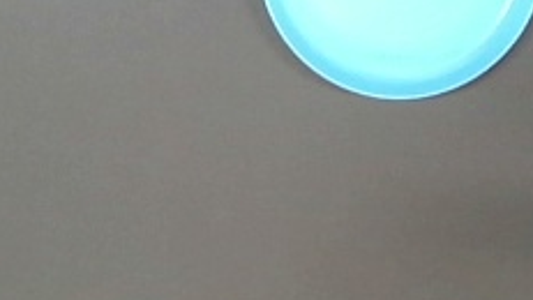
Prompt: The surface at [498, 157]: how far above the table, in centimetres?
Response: 0.0 cm

